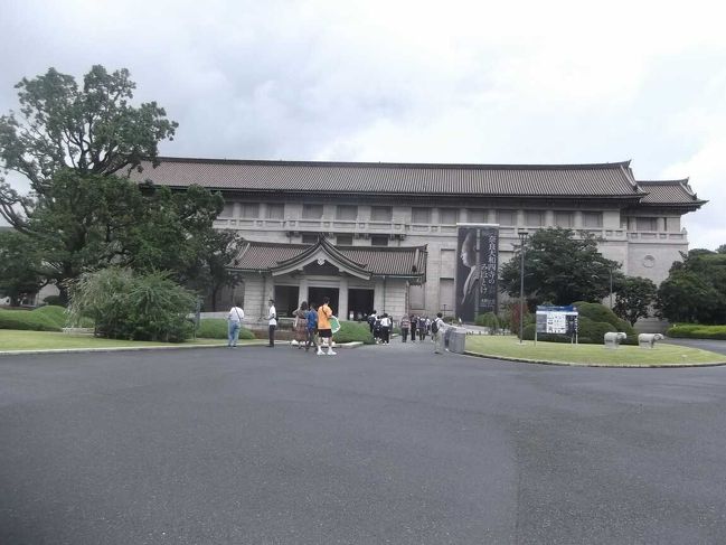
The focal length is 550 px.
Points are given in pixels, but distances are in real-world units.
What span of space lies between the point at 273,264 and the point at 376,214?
17.4m

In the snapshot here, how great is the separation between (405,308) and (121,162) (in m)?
20.9

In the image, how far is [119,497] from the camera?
415 centimetres

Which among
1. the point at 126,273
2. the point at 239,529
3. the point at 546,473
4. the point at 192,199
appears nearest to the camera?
the point at 239,529

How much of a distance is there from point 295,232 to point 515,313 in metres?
25.1

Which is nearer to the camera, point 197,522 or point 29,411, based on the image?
point 197,522

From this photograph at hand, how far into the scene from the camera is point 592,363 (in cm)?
1774

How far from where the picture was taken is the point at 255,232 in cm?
5445

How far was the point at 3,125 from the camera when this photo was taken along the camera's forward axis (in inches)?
1144

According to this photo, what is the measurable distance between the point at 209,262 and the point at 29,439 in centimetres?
4159

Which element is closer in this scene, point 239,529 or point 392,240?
point 239,529

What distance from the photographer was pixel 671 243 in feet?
170

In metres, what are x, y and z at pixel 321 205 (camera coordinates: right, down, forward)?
(-4.17, -6.76, 55.35)

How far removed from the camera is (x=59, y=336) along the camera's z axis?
1871 centimetres

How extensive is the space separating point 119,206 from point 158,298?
45.4 ft

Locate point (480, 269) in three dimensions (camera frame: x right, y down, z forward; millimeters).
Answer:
(10485, -303, 49115)

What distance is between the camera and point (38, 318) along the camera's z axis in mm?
22200

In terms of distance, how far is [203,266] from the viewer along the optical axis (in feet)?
151

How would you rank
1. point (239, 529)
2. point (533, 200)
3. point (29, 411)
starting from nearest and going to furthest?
1. point (239, 529)
2. point (29, 411)
3. point (533, 200)

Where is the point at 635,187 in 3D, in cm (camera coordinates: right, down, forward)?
(2486, -775, 5010)

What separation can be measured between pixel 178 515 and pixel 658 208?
57.6 meters

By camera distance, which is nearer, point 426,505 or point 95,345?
point 426,505

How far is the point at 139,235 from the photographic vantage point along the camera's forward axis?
100 ft
